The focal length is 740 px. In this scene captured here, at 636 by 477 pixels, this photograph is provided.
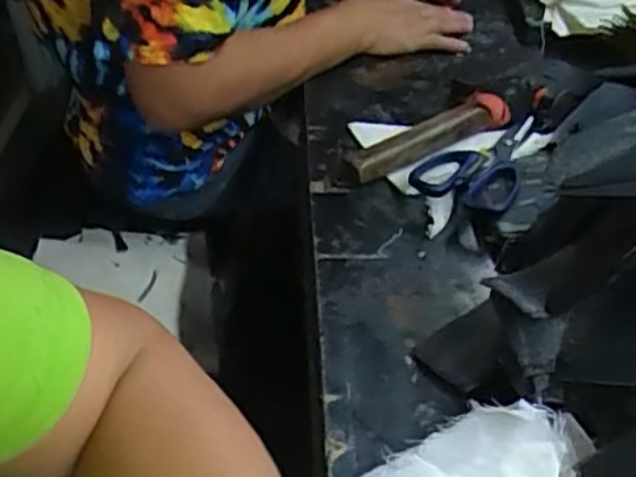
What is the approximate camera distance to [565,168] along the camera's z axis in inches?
17.99

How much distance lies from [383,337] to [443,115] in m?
0.262

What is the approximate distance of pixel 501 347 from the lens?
0.469 meters

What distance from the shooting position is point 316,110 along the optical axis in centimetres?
78.5

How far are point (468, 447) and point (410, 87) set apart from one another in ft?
1.575

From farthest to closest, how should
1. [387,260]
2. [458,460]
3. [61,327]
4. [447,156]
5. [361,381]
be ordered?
[447,156] → [387,260] → [361,381] → [458,460] → [61,327]

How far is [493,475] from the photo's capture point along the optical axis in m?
0.424

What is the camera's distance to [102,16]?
67.5 cm

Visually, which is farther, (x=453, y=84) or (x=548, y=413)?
(x=453, y=84)

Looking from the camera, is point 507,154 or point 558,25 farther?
point 558,25

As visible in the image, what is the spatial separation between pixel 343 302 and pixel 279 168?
0.382 meters

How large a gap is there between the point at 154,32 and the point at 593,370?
46.4cm

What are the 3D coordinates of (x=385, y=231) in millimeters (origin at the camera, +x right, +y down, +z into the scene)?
(55, -6, 617)

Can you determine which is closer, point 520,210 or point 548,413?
point 548,413

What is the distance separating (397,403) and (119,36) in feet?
1.365

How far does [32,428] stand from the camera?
28.2cm

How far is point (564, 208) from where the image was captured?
1.818ft

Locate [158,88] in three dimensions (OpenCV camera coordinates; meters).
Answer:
(-0.149, -0.140, 0.688)

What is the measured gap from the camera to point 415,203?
64.7cm

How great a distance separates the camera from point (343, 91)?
2.668 ft

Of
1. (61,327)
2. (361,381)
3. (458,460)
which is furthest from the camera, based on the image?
(361,381)

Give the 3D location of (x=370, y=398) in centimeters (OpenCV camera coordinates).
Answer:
(3.4, 10.5, 48.8)

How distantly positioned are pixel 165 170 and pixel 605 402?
587 millimetres
